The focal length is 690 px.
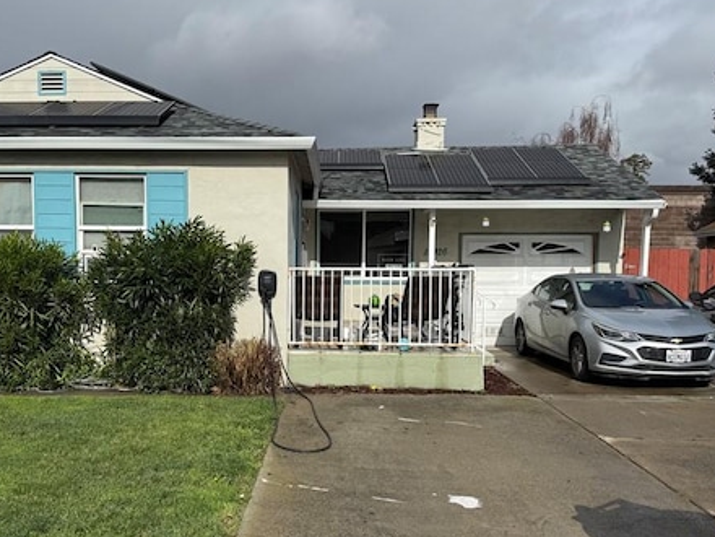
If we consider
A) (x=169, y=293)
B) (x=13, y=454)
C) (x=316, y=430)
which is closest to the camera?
(x=13, y=454)

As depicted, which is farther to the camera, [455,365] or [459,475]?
[455,365]

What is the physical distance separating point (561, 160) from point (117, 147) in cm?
1011

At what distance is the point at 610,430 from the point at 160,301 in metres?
5.32

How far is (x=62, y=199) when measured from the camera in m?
9.20

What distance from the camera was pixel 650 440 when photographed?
6820 mm

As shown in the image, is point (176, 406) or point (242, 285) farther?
point (242, 285)

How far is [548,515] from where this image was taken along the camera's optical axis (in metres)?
4.71

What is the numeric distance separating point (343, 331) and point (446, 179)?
18.4 feet

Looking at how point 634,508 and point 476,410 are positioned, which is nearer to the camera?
point 634,508

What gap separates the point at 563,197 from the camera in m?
13.1

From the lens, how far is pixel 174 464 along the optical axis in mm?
5232

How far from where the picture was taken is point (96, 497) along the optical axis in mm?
4439

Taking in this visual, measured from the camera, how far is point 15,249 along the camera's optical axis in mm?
8350

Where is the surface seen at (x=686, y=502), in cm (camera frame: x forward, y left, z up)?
(508, -234, -167)

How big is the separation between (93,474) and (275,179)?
519cm

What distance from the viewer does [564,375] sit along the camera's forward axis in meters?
10.6

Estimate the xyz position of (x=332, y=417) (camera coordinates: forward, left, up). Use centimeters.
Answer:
(737, 27, -161)

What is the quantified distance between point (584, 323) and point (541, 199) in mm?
3610

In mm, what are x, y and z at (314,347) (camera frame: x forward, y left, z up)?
(9266, 587, -1067)

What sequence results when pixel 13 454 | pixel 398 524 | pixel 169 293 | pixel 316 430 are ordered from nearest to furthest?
pixel 398 524 → pixel 13 454 → pixel 316 430 → pixel 169 293

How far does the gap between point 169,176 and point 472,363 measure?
4.72 meters

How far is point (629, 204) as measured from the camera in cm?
1288
